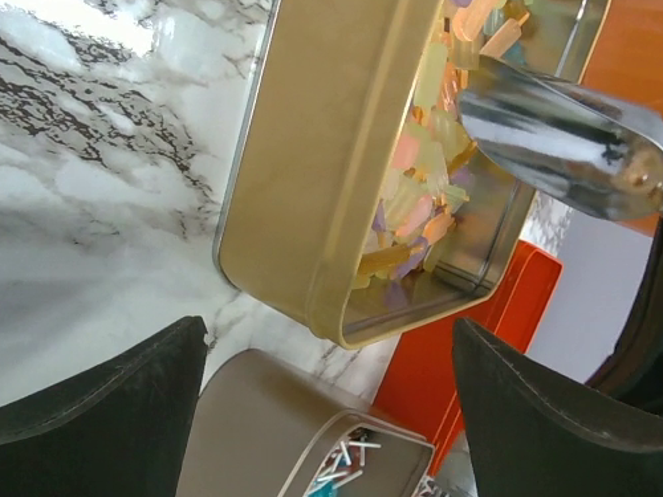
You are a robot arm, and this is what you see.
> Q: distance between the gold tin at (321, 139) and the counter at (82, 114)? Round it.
Approximately 6 cm.
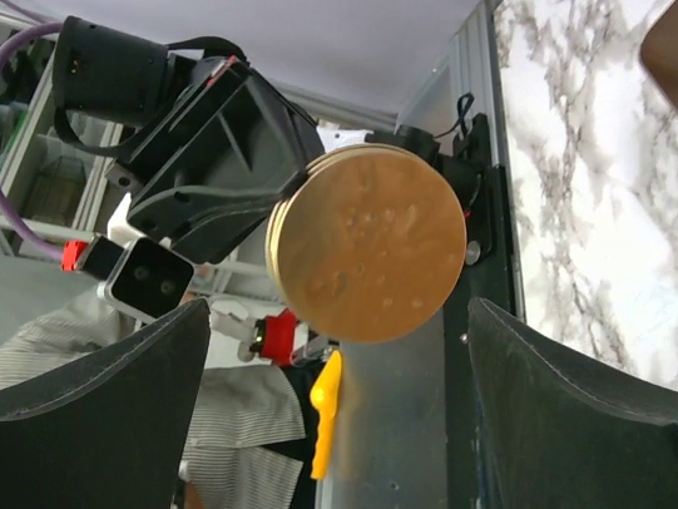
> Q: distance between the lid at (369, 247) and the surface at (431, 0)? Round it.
Approximately 62 cm.
